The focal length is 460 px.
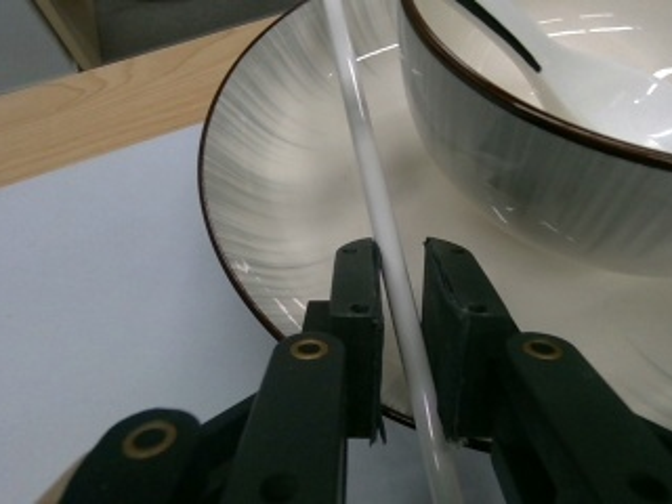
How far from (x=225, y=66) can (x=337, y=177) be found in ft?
0.410

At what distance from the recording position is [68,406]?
0.415 feet

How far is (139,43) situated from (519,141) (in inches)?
58.79

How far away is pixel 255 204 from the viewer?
0.433 feet

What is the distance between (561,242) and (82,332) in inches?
5.23

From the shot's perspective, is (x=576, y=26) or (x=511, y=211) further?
(x=576, y=26)

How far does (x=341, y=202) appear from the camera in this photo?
0.145m

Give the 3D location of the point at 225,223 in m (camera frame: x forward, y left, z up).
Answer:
(0.118, 0.028, 0.007)

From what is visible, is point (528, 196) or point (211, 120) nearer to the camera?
point (528, 196)

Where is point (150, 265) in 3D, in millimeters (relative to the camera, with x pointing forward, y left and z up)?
(149, 60, -4)

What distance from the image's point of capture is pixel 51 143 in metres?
0.217

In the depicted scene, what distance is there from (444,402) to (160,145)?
0.149m

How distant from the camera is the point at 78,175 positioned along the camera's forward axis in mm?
174

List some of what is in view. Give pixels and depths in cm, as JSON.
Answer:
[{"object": "thin white rod", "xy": [383, 225], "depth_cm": 10.0}, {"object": "plate", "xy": [265, 198], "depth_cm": 13.7}, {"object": "bowl", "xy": [580, 190], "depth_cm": 7.2}]

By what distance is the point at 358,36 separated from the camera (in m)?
0.167

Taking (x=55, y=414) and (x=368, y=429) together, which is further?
(x=55, y=414)

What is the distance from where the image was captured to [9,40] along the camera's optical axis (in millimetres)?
1045

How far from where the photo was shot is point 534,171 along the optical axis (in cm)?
7.5
